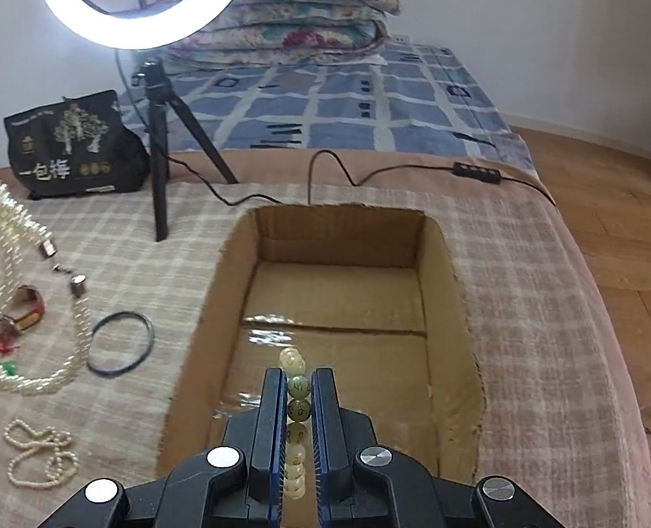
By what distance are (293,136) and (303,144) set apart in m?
0.035

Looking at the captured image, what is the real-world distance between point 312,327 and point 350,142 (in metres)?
0.397

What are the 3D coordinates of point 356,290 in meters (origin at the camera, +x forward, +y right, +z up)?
(0.349, 0.028, -0.023)

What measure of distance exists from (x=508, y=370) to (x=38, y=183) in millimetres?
655

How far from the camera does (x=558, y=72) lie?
1.304 m

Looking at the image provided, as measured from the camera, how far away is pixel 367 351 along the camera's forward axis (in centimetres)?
30.2

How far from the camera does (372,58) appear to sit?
1068 mm

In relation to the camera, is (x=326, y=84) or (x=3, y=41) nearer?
(x=3, y=41)

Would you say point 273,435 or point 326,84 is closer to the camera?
point 273,435

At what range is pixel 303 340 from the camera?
1.016ft

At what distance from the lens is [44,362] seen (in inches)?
11.41

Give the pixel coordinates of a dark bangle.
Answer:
[121,344]

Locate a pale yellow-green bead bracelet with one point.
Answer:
(296, 397)

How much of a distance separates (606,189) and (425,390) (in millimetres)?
1359

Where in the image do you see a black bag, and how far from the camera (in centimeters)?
(74, 150), 46.2 centimeters

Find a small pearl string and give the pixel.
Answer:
(38, 458)

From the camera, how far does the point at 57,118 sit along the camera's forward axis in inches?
17.23

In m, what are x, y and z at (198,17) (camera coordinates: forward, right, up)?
(0.309, -0.115, 0.236)

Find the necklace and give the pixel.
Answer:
[3, 295]

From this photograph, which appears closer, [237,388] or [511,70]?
[237,388]

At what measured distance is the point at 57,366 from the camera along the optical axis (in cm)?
28.8

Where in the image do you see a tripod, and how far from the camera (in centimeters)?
[157, 160], 40.5 centimeters

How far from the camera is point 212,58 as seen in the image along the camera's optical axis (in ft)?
3.319
